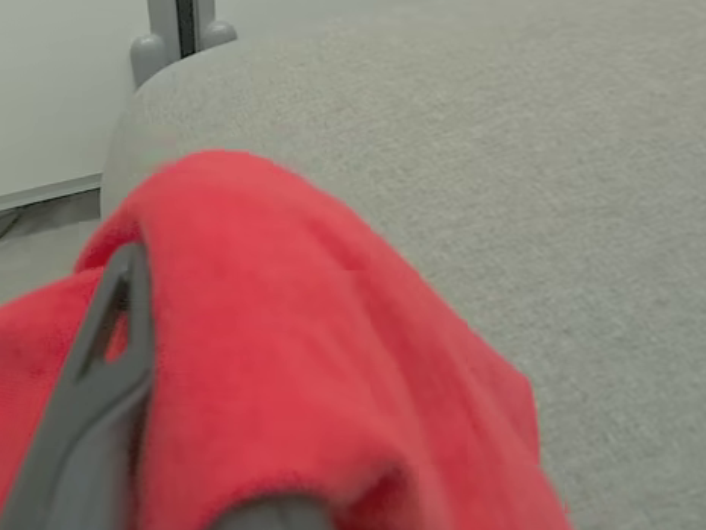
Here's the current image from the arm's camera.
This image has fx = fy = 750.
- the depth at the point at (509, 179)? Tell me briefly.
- About 35.6 centimetres.
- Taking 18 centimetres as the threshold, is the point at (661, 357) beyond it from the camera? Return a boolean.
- True
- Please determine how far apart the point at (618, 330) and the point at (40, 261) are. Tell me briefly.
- I'd say 71.0 centimetres.
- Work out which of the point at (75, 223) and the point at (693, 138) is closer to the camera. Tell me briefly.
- It looks like the point at (693, 138) is nearer.
